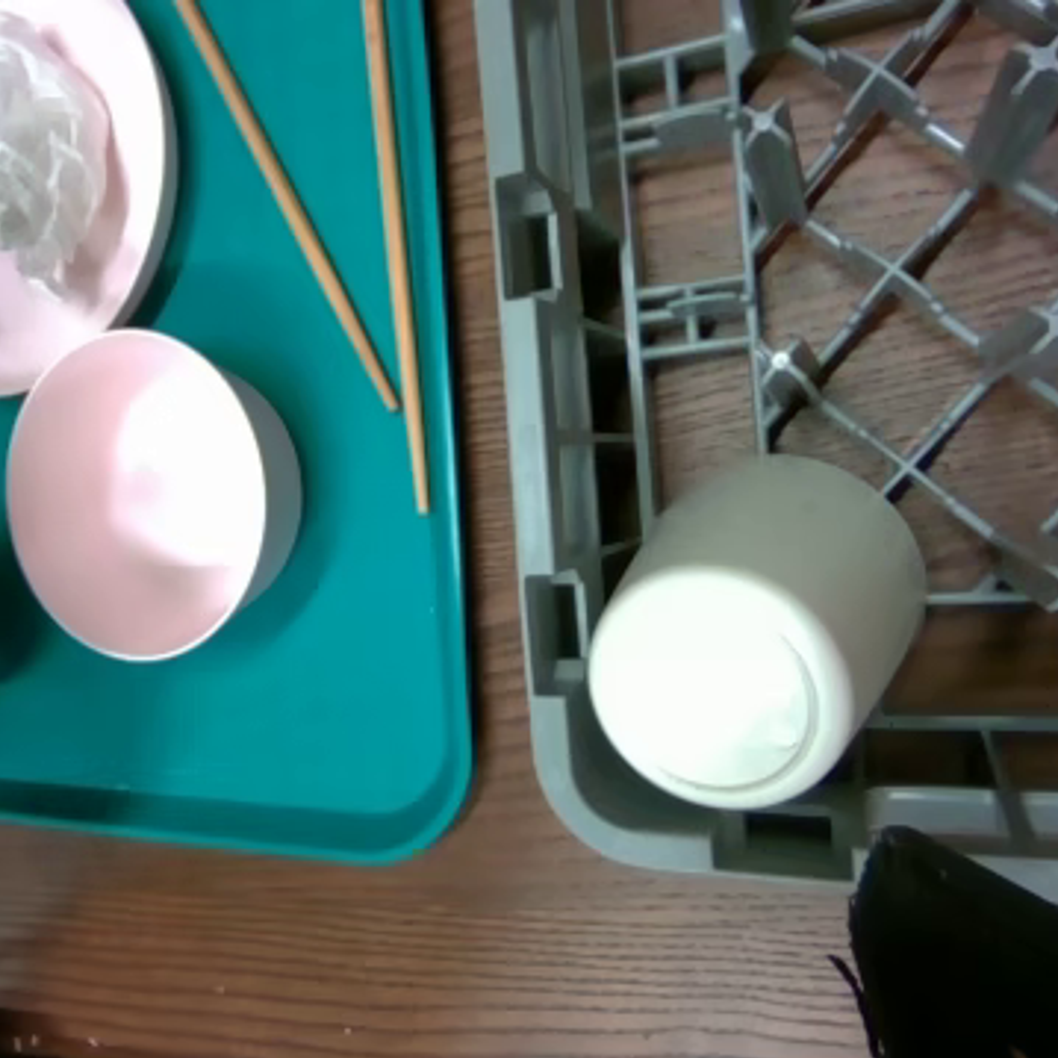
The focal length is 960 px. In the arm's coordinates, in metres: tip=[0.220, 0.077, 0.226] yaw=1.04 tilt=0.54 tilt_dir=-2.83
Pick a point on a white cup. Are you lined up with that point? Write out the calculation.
White cup: at (761, 617)
Going straight down, the gripper lands at: (637, 647)
Error right in the image ≈ 0.025 m
Error up in the image ≈ 0.008 m
Image right, in the arm's axes = (cos(yaw), sin(yaw)) = (cos(1.04), sin(1.04)) = (0.506, 0.862)
Image up, in the arm's axes = (-sin(yaw), cos(yaw)) = (-0.862, 0.506)
Move = error right × image right + error up × image up = 0.025 × (0.506, 0.862) + 0.008 × (-0.862, 0.506) = (0.006, 0.026) m
Goal = tip + move = (0.220, 0.077) + (0.006, 0.026) = (0.226, 0.103) m
Distance to move = √(0.006² + 0.026²) = 0.027 m
Lined up (within 0.02 m)? 0.027 ≥ 0.02, so no
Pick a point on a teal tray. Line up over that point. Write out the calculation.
Teal tray: at (278, 747)
Going straight down, the gripper lands at: (637, 647)
Error right in the image ≈ -0.161 m
Error up in the image ≈ -0.077 m
Image right, in the arm's axes = (cos(yaw), sin(yaw)) = (cos(1.04), sin(1.04)) = (0.506, 0.862)
Image up, in the arm's axes = (-sin(yaw), cos(yaw)) = (-0.862, 0.506)
Move = error right × image right + error up × image up = -0.161 × (0.506, 0.862) + (-0.077) × (-0.862, 0.506) = (-0.015, -0.178) m
Goal = tip + move = (0.220, 0.077) + (-0.015, -0.178) = (0.205, -0.101) m
Distance to move = √((-0.015)² + (-0.178)²) = 0.179 m
Already lined up (within 0.02 m)? 0.179 ≥ 0.02, so no
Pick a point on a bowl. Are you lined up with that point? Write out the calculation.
Bowl: at (154, 473)
Going straight down, the gripper lands at: (637, 647)
Error right in the image ≈ -0.214 m
Error up in the image ≈ 0.032 m
Image right, in the arm's axes = (cos(yaw), sin(yaw)) = (cos(1.04), sin(1.04)) = (0.506, 0.862)
Image up, in the arm's axes = (-sin(yaw), cos(yaw)) = (-0.862, 0.506)
Move = error right × image right + error up × image up = -0.214 × (0.506, 0.862) + 0.032 × (-0.862, 0.506) = (-0.136, -0.168) m
Goal = tip + move = (0.220, 0.077) + (-0.136, -0.168) = (0.084, -0.091) m
Distance to move = √((-0.136)² + (-0.168)²) = 0.216 m
Lined up (within 0.02 m)? 0.216 ≥ 0.02, so no
